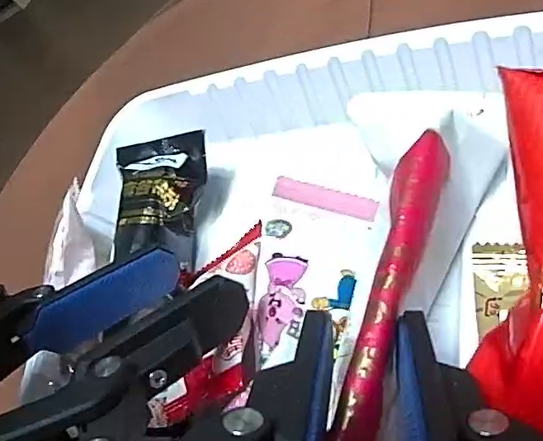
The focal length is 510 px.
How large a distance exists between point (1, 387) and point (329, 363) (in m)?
0.249

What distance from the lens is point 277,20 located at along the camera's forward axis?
0.905 ft

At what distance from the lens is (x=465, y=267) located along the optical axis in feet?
0.467

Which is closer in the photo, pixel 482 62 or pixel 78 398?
pixel 78 398

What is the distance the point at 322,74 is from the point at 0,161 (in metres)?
1.720

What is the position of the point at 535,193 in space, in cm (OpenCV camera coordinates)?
(5.1, -0.5, 8.9)

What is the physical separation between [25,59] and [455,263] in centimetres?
226.6

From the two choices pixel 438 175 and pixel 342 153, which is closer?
pixel 438 175

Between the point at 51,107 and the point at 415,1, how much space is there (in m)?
1.569

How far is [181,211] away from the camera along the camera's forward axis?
0.203 m

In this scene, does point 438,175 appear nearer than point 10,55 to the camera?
Yes

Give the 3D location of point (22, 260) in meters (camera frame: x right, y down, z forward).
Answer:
(-0.164, 0.026, 0.303)

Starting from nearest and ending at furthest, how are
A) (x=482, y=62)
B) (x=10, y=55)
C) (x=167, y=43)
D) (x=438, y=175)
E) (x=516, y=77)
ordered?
(x=516, y=77) → (x=438, y=175) → (x=482, y=62) → (x=167, y=43) → (x=10, y=55)

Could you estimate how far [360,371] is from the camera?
0.350ft

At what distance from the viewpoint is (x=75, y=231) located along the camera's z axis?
193 mm

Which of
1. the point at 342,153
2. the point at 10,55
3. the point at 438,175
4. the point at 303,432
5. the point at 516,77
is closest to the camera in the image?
the point at 303,432

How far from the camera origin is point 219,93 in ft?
0.723

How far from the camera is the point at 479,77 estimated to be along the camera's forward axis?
0.170 m

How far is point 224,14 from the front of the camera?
1.012 feet

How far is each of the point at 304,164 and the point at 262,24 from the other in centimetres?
11.9

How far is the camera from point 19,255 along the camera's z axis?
0.308 m

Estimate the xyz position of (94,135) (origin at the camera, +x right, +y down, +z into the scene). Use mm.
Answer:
(-120, -55, 323)

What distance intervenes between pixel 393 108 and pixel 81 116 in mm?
264
